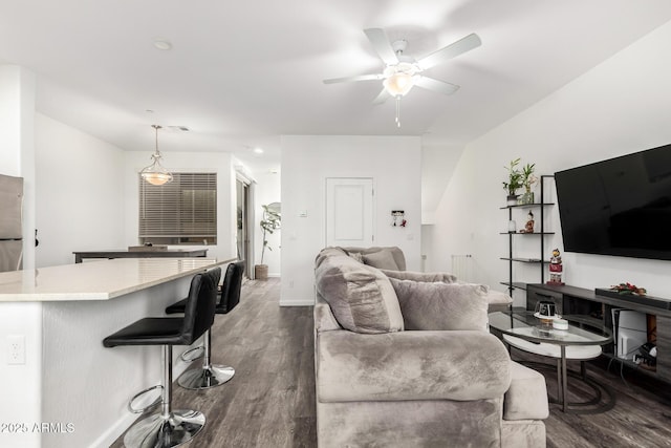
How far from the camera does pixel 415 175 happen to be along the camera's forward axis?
535cm

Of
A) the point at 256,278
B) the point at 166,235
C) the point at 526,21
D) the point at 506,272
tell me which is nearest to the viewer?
the point at 526,21

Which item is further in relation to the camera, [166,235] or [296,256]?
[166,235]

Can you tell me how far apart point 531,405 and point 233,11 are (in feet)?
9.73

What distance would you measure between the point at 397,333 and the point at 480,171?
4.71m

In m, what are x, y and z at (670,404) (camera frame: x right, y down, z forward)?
(2.27, 1.22, 2.22)

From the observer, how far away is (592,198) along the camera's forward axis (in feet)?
10.0

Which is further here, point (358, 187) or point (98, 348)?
point (358, 187)

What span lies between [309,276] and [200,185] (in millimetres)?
2891

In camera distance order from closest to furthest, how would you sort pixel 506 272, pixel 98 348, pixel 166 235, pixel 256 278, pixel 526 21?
1. pixel 98 348
2. pixel 526 21
3. pixel 506 272
4. pixel 166 235
5. pixel 256 278

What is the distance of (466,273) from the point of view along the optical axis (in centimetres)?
594

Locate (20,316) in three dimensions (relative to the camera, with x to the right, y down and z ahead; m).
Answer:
(-1.30, 0.38, 1.35)

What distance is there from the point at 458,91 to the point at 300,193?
2.69 m

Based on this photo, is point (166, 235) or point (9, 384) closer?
point (9, 384)

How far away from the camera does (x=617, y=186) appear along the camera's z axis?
279 cm

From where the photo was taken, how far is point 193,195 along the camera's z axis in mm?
6270

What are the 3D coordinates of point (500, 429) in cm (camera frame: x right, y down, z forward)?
(77, 96, 152)

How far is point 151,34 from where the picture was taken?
2580 mm

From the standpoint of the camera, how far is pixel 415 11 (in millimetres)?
2312

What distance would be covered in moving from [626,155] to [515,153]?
1903 mm

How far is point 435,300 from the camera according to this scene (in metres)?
1.69

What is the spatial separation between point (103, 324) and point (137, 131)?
4.24m

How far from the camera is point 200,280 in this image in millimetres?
1736
